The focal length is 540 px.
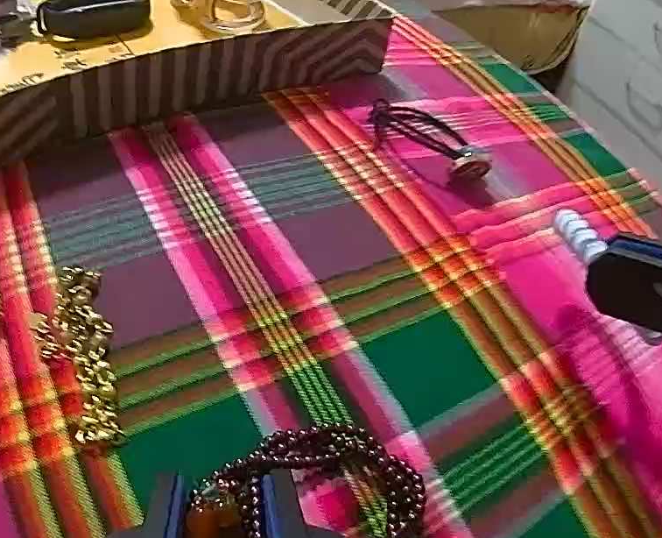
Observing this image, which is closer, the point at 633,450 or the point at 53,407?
the point at 53,407

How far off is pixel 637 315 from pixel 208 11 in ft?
0.84

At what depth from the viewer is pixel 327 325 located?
0.17 metres

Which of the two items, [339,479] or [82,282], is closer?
[339,479]

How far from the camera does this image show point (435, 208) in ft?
0.70

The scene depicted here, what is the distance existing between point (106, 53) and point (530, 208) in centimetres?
22.3

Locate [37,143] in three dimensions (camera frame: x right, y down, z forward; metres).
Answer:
(-0.114, -0.054, 0.189)

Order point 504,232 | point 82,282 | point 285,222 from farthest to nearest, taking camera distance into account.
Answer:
point 504,232 > point 285,222 > point 82,282

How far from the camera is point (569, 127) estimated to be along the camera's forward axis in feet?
1.01

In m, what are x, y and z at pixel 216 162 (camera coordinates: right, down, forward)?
(-0.044, -0.043, 0.208)

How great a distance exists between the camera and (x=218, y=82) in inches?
8.96

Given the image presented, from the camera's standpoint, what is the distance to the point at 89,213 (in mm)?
177

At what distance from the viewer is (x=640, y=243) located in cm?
14.1

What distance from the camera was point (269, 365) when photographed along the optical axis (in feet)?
0.49

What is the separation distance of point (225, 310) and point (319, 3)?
0.23 m

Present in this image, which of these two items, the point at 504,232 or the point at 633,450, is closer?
the point at 633,450

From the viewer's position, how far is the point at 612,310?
5.45 inches

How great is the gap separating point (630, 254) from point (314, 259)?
10.2 centimetres

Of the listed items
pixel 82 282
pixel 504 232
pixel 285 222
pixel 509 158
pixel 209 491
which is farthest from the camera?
pixel 509 158

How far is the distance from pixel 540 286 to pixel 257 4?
0.20 m

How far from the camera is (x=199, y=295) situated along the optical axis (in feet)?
0.53

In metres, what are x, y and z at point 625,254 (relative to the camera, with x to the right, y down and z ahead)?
(0.082, -0.007, 0.133)

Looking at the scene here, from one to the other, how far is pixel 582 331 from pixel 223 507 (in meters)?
0.15
